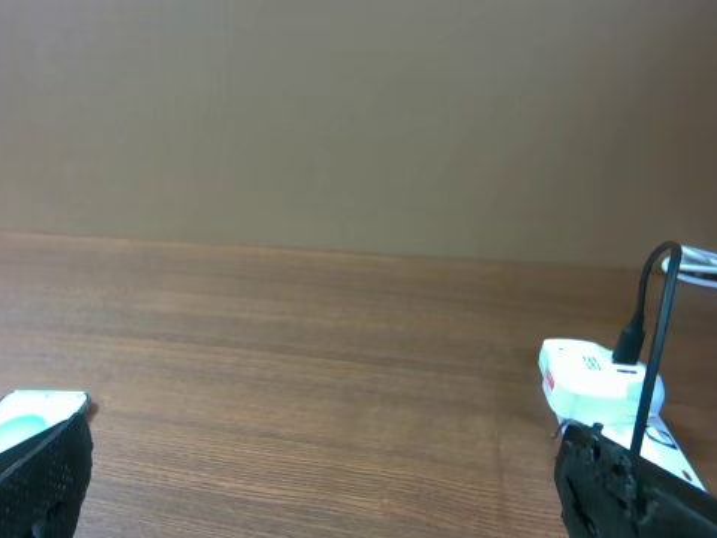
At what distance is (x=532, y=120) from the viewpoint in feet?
1.830

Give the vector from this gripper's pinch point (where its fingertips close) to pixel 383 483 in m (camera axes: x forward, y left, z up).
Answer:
(0.219, -0.022, -0.103)

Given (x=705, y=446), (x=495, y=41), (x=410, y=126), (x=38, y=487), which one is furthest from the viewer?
(x=410, y=126)

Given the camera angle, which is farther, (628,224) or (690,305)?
(628,224)

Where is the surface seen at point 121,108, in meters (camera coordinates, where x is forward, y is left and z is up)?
(0.587, 0.298, 0.202)

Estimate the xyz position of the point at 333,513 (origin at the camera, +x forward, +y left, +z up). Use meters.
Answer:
(0.291, 0.015, -0.147)

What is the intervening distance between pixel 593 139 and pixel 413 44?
0.230 m

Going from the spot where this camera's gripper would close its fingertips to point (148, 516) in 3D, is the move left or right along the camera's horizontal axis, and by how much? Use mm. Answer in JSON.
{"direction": "left", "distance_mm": 119}

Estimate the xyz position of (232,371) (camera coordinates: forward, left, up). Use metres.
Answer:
(0.410, 0.109, -0.088)

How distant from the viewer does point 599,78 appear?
0.534 m

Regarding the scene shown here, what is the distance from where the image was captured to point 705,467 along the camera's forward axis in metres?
0.338

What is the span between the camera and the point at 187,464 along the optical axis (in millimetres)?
318

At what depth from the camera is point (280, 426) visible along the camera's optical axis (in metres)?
0.354

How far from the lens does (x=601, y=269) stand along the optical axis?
0.619 metres

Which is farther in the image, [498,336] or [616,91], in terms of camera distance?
[616,91]

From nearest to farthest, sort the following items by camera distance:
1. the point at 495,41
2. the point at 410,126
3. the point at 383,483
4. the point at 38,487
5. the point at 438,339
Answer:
the point at 38,487 → the point at 383,483 → the point at 438,339 → the point at 495,41 → the point at 410,126

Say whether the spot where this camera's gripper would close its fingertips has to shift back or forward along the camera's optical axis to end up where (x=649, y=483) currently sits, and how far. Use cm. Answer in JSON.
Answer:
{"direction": "back", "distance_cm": 2.2}

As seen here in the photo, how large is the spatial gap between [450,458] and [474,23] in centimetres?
43.5

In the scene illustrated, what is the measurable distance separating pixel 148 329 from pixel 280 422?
189mm

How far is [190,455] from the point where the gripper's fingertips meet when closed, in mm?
271

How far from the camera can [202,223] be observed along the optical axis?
2.122ft

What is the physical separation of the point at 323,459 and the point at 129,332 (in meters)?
0.245

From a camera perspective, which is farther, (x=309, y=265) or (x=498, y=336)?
(x=309, y=265)

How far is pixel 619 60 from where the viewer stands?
20.69 inches

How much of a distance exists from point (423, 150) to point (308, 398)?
335mm

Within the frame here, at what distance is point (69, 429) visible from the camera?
0.084 m

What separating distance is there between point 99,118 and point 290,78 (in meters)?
0.257
